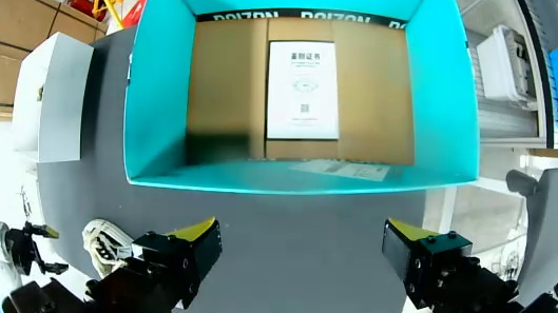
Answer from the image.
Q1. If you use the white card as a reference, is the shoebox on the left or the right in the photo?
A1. Left

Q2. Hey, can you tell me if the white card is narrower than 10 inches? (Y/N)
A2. Y

